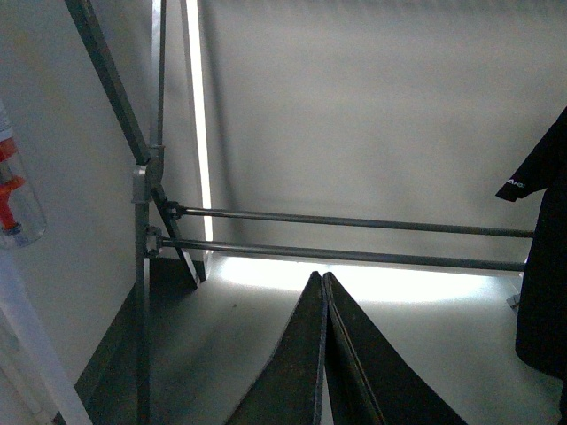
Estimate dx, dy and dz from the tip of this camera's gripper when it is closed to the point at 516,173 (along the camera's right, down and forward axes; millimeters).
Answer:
(523, -120, 700)

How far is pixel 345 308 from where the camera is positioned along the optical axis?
0.081 metres

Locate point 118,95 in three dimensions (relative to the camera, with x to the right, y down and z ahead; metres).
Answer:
(-0.342, -0.254, 0.730)

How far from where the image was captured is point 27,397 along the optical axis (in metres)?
0.834

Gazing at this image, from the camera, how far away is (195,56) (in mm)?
1132

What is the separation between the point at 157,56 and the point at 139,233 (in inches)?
17.40

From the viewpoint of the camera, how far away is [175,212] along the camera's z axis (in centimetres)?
106.7

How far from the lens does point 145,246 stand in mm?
936

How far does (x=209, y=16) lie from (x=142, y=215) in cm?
65.9

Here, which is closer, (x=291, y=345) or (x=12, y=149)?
(x=291, y=345)

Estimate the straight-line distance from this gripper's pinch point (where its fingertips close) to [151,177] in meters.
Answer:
0.892

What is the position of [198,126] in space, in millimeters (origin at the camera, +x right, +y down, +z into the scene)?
(-301, -327, 1262)

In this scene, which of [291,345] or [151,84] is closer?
[291,345]

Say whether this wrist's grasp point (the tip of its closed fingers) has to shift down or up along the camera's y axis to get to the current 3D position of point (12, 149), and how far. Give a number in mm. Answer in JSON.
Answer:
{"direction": "up", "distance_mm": 113}

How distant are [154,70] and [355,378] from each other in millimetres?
946

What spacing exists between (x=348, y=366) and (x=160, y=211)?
1.044 metres

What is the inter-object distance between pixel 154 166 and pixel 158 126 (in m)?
0.105

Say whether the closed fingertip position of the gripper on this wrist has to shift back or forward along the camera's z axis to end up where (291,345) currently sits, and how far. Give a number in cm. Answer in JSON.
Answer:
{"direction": "back", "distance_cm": 3.2}

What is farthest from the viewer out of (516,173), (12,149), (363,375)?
(516,173)

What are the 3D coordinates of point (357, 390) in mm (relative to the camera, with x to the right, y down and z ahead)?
(14, 33, 66)

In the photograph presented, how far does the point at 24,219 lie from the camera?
523 millimetres

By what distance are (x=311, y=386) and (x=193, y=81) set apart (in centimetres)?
123.5

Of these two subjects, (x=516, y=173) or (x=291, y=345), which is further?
(x=516, y=173)

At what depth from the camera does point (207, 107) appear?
125.6 cm

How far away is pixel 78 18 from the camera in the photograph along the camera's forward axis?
60.7cm

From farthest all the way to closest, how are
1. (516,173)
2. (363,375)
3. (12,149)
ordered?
1. (516,173)
2. (12,149)
3. (363,375)

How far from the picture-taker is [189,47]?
3.599 ft
